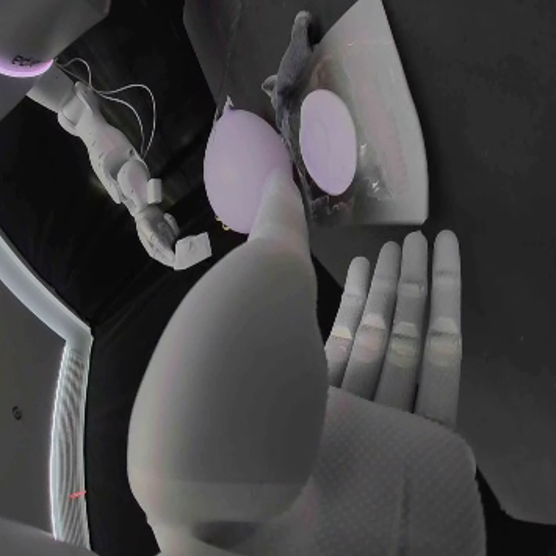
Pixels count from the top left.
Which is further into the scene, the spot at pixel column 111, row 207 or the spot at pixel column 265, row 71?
spot at pixel column 111, row 207

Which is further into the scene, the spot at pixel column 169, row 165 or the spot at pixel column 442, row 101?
spot at pixel column 169, row 165

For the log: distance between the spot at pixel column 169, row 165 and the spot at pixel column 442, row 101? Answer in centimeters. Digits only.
139.1

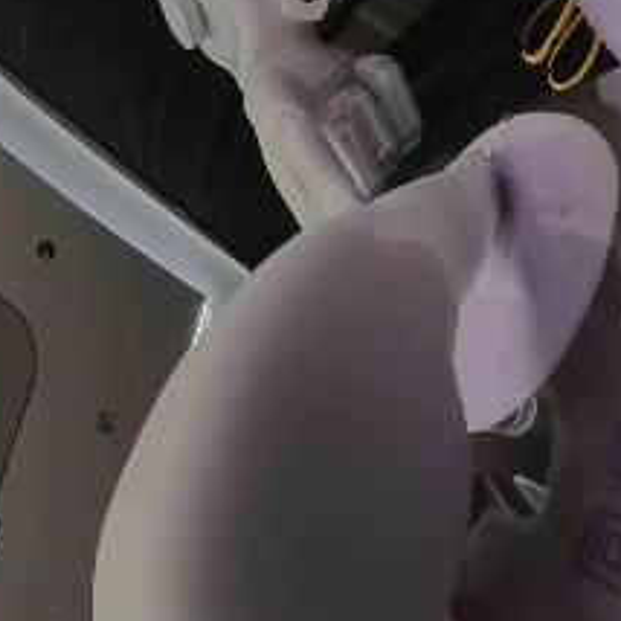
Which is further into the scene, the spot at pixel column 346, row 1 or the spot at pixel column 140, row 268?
spot at pixel column 140, row 268

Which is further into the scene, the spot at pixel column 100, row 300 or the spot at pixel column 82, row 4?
spot at pixel column 100, row 300

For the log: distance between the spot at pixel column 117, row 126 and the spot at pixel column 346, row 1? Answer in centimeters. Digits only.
103.5

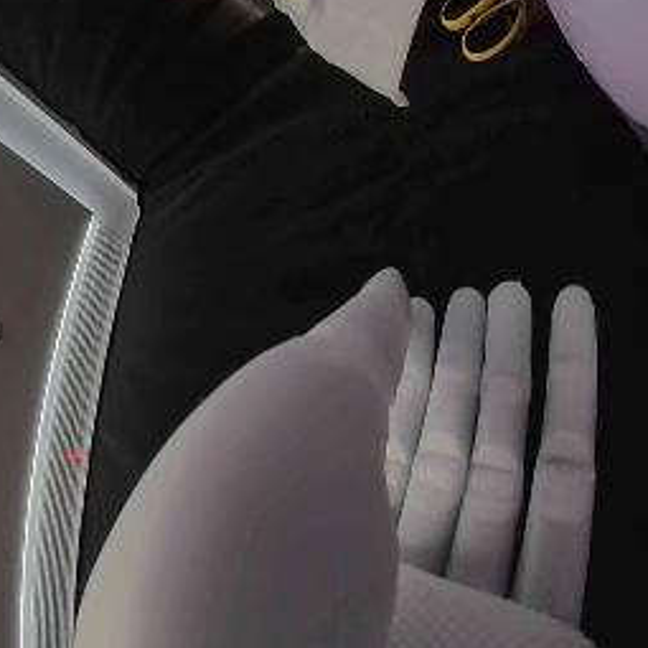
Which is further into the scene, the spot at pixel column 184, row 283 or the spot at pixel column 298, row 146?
spot at pixel column 184, row 283

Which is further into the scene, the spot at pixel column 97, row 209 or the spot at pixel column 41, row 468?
spot at pixel column 97, row 209

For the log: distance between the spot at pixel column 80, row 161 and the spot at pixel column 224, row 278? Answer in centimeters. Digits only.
101.9

